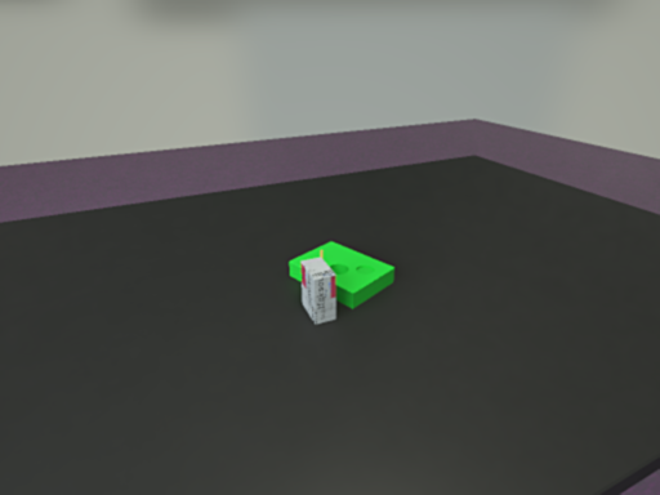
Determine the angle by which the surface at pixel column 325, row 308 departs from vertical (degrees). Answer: approx. 0°
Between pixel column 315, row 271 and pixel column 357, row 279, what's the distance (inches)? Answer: approx. 3.6 in
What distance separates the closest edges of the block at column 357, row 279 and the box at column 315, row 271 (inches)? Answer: approx. 0.5 in
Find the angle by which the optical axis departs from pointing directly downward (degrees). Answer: approx. 63°
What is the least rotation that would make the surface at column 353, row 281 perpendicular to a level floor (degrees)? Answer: approx. 90°
